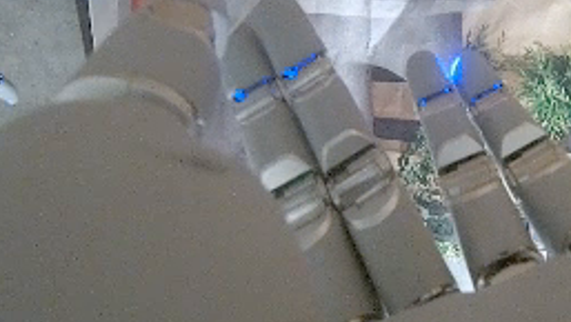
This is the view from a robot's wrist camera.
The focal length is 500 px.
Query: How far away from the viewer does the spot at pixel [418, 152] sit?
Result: 680 mm
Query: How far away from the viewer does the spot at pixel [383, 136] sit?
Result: 737 mm
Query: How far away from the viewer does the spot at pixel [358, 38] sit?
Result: 738 mm
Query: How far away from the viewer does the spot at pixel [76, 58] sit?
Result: 1067 mm
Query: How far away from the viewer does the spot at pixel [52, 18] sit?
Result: 1036 mm
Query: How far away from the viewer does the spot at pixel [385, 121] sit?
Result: 731 mm
